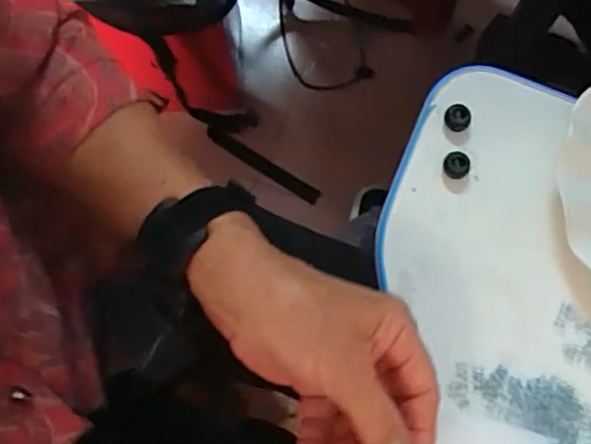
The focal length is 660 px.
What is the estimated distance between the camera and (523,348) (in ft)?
1.316

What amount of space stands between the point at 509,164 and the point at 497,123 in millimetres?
30

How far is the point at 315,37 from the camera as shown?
1203 mm

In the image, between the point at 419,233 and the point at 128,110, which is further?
the point at 419,233

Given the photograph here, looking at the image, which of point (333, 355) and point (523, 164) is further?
point (523, 164)

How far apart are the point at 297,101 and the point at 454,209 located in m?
0.955

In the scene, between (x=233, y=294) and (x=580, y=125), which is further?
(x=580, y=125)

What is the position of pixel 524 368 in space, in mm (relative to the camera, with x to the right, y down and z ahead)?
(141, 90, 396)

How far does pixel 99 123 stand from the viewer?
1.239 feet

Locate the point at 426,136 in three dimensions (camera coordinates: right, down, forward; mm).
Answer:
(87, -57, 431)

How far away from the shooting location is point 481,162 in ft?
1.406

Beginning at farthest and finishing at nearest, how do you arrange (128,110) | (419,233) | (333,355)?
(419,233), (128,110), (333,355)

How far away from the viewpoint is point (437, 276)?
41.5 cm

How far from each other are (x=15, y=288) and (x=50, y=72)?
0.132m

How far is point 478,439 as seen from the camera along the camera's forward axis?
382 millimetres

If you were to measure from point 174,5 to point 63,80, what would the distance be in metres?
0.460

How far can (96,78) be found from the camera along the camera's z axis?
384 millimetres

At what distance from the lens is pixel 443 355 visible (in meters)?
0.401

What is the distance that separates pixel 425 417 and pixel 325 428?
0.053 metres

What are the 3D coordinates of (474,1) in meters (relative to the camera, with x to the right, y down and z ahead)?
(0.330, -0.406, 1.187)

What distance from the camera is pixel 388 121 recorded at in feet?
4.352

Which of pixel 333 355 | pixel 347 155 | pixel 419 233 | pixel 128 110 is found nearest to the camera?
pixel 333 355

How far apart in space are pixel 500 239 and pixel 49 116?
0.924 feet
